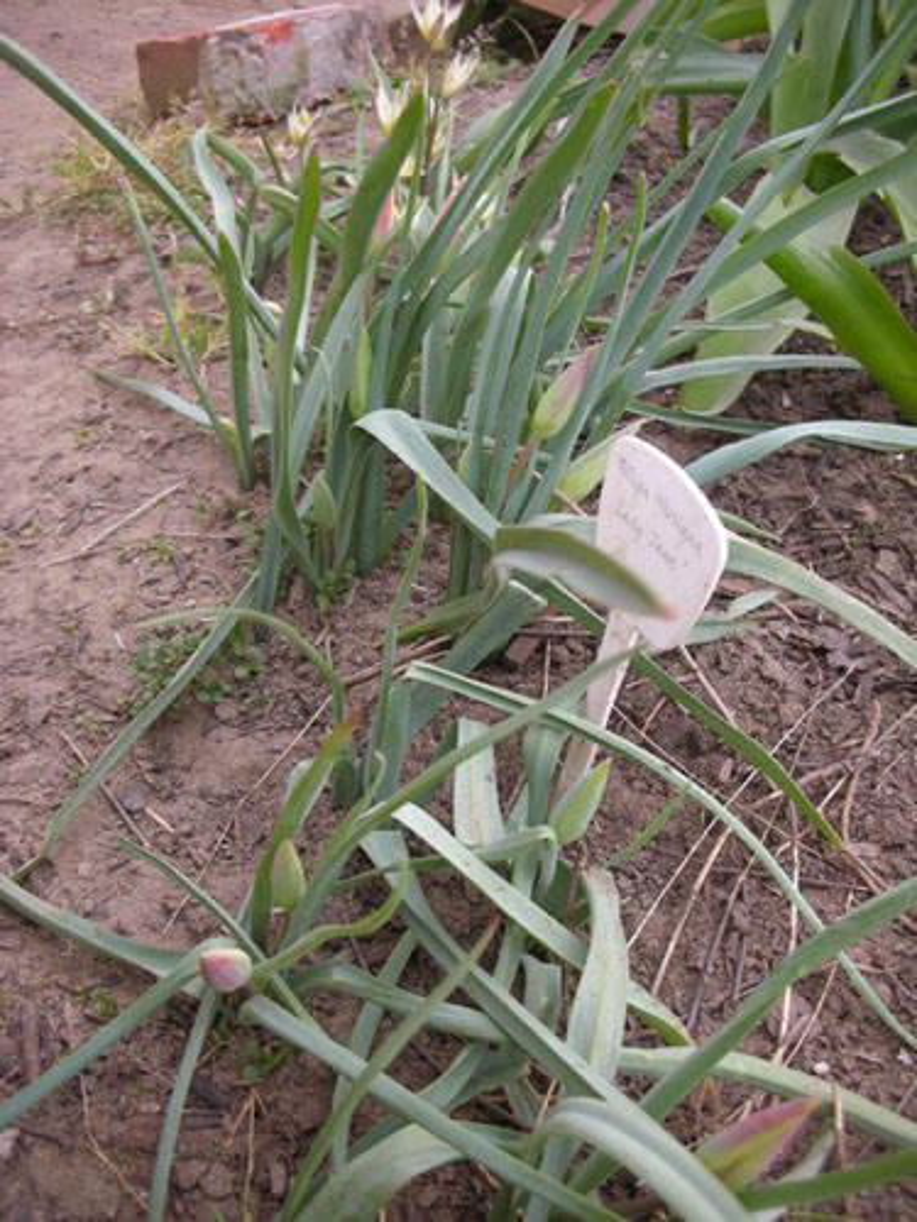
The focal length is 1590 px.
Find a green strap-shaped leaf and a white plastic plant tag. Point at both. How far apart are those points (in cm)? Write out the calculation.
Green strap-shaped leaf: at (294, 822), depth ≈ 55.8 cm
White plastic plant tag: at (659, 556), depth ≈ 52.2 cm
Difference in the image plane ≈ 15.4 cm
Depth difference = 55.8 - 52.2 = 3.6 cm
Distance = √(difference in the image plane² + depth difference²) = √(15.4² + 3.6²) = 15.8 cm
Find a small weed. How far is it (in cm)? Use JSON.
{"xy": [209, 680], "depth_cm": 72.1}
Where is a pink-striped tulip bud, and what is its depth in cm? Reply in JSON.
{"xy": [561, 397], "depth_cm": 61.0}
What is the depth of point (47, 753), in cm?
69.5
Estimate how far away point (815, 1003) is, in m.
0.629
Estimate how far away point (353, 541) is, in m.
0.769
